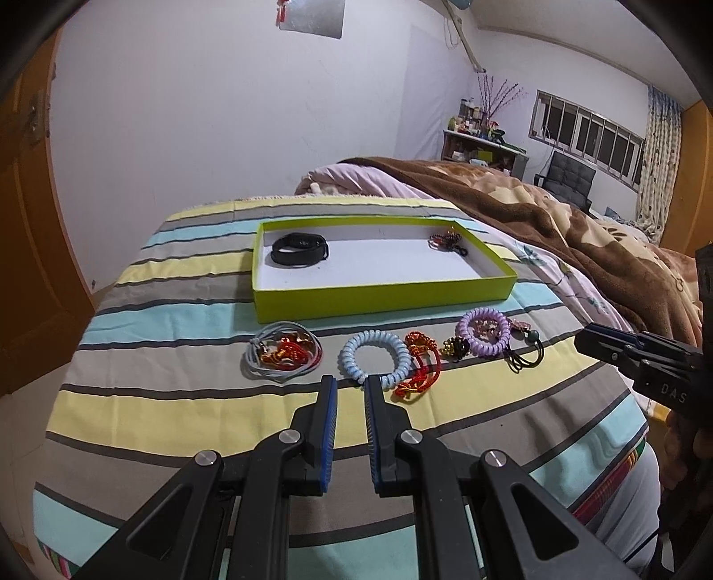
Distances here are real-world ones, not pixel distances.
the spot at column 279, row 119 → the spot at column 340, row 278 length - 129.0 cm
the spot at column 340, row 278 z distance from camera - 28.5 cm
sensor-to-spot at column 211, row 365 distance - 18.9 cm
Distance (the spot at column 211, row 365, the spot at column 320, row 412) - 13.7 cm
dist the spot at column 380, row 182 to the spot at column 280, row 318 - 57.8 cm
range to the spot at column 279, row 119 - 109.8 cm
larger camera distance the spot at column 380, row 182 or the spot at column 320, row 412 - the spot at column 380, row 182
